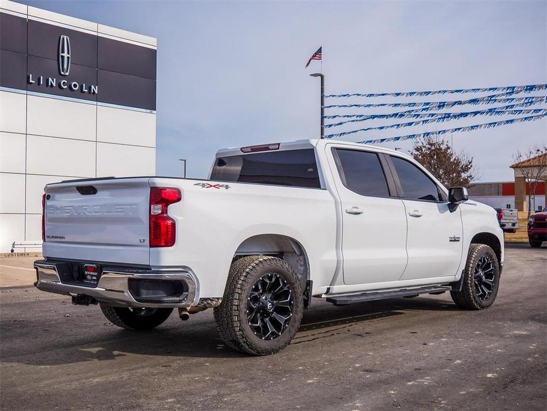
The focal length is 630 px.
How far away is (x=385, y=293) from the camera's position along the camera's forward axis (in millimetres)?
6762

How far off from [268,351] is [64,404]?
188 cm

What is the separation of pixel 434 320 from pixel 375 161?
2062mm

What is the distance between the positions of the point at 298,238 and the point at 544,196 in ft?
208

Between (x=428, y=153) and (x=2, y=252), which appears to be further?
(x=428, y=153)

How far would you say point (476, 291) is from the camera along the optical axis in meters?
8.05

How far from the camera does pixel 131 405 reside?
13.7 feet

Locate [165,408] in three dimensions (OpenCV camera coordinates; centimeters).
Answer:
(-70, 132, 411)

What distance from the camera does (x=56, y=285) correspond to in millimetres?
5590

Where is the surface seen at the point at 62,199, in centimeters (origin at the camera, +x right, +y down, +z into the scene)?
(-195, -5, 583)

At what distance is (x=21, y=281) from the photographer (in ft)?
39.0

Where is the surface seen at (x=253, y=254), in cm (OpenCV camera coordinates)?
(-19, 45, 582)

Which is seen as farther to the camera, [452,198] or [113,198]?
[452,198]

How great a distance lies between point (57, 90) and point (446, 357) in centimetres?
1719

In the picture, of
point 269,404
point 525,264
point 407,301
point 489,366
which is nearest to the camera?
point 269,404

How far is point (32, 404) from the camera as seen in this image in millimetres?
4238

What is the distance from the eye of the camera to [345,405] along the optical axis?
415cm

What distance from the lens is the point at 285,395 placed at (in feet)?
14.4

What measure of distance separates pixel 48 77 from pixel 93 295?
16055mm

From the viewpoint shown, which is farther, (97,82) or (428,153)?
(428,153)

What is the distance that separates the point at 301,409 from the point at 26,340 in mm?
3502

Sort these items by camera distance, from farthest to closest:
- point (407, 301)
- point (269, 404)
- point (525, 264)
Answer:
point (525, 264)
point (407, 301)
point (269, 404)

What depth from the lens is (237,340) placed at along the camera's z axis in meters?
5.30
